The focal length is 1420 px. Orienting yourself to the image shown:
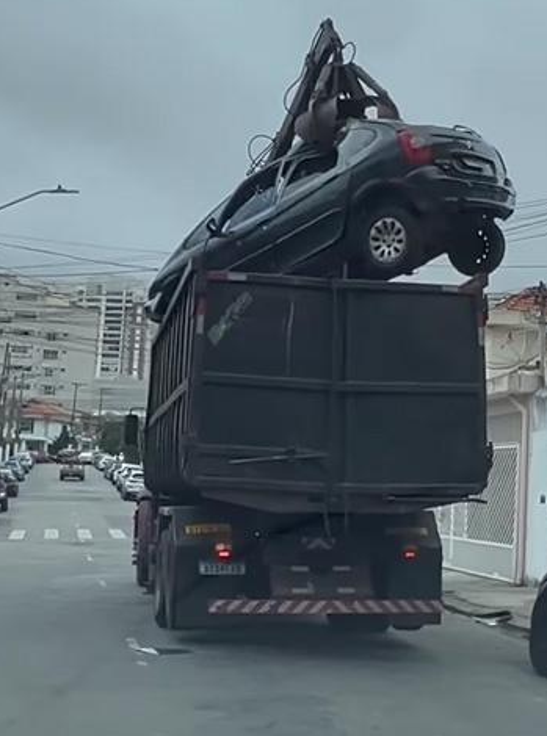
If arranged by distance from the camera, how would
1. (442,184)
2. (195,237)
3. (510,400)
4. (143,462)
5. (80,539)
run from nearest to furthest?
(442,184), (195,237), (143,462), (510,400), (80,539)

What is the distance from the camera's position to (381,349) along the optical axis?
13717 mm

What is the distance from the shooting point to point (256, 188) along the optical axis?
1621 centimetres

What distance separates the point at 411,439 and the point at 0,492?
140ft

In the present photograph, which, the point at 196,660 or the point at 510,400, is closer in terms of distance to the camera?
the point at 196,660

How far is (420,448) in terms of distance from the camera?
544 inches

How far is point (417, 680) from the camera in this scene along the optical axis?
12738 mm

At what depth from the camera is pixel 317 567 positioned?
1437 cm

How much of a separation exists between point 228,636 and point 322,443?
3203 millimetres

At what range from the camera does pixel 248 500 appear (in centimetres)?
1370

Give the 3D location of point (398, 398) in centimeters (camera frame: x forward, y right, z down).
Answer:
(1374, 122, 30)

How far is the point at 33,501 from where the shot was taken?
2509 inches

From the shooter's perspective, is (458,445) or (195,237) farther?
(195,237)

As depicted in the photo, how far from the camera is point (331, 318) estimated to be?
13.7 meters

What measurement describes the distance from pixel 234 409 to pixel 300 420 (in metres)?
0.65

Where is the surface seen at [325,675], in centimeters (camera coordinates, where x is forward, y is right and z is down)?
(1288, 47, 282)

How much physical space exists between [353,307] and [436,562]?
2.81 meters

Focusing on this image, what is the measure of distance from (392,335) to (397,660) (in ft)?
10.8

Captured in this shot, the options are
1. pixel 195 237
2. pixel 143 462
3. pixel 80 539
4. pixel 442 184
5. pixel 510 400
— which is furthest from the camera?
pixel 80 539

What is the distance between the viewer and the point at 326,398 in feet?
44.9

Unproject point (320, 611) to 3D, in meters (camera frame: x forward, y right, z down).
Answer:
(14.18, 0.47, 2.45)

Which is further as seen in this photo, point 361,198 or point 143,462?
point 143,462

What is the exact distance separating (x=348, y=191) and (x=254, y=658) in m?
4.66
